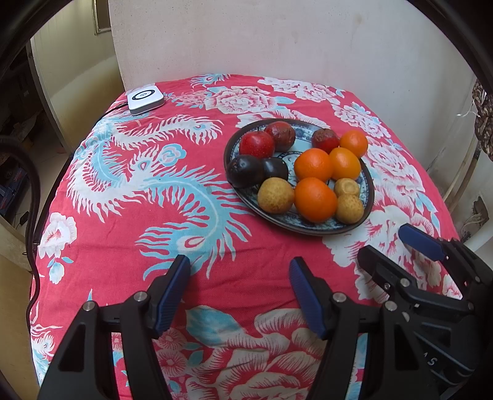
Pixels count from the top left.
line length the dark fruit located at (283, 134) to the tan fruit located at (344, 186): 7.3 centimetres
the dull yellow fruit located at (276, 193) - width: 2.5 centimetres
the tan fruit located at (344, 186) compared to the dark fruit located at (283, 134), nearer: The tan fruit
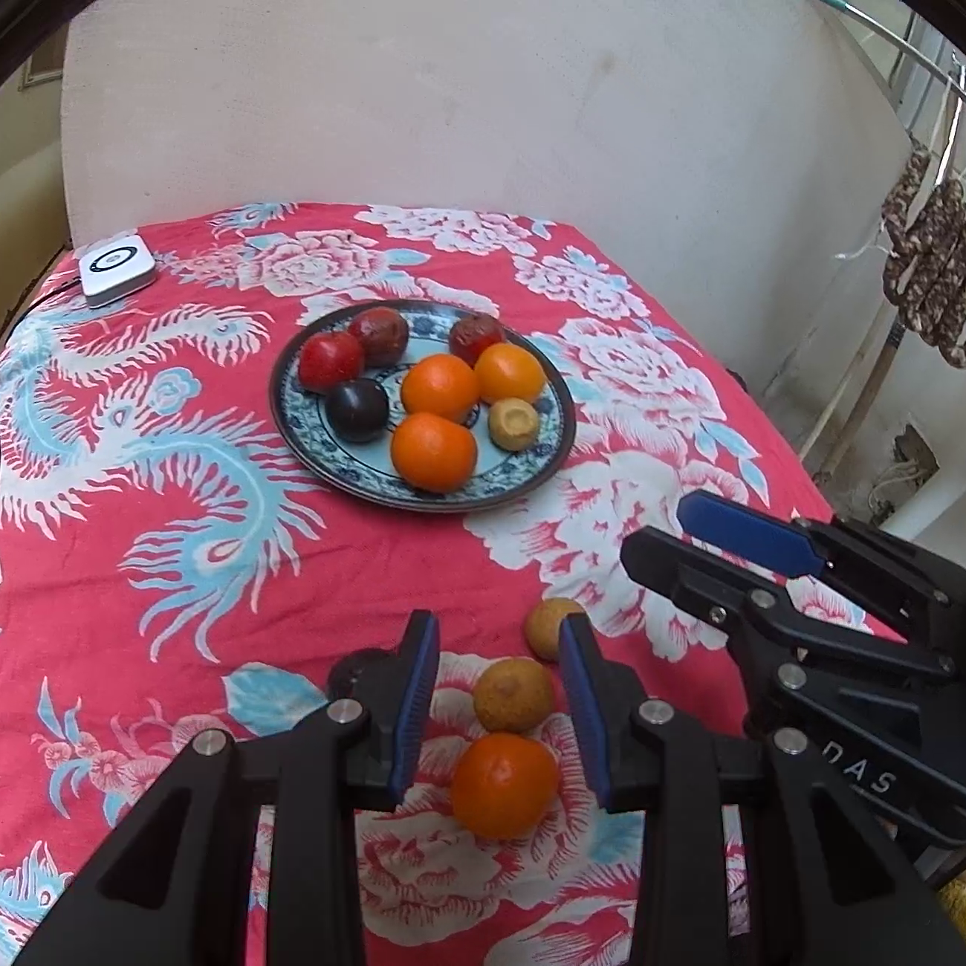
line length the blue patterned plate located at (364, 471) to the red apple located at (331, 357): 5.3 centimetres
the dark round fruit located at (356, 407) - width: 2.6 centimetres
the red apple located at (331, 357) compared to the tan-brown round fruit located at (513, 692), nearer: The tan-brown round fruit
